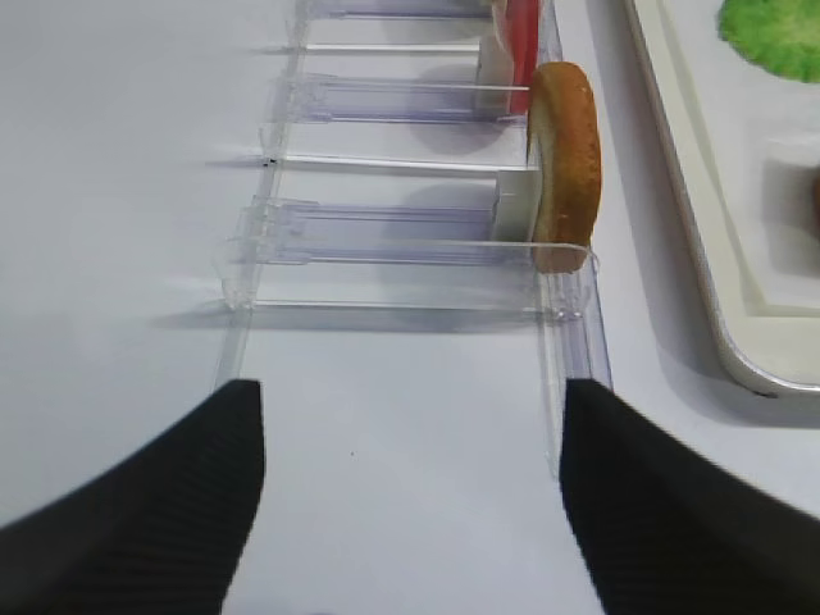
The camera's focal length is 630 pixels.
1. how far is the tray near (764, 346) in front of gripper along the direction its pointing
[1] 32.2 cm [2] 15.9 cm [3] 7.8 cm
2
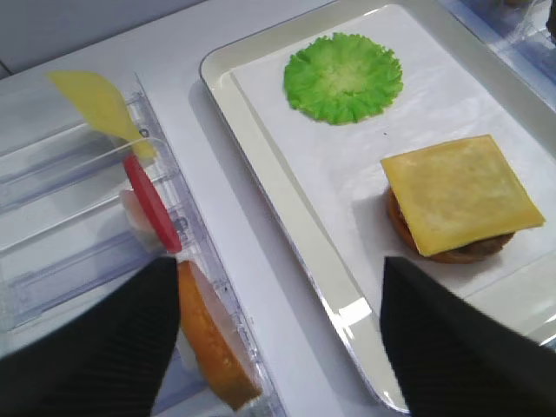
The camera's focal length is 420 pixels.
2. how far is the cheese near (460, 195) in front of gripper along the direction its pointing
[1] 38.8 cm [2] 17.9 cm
2
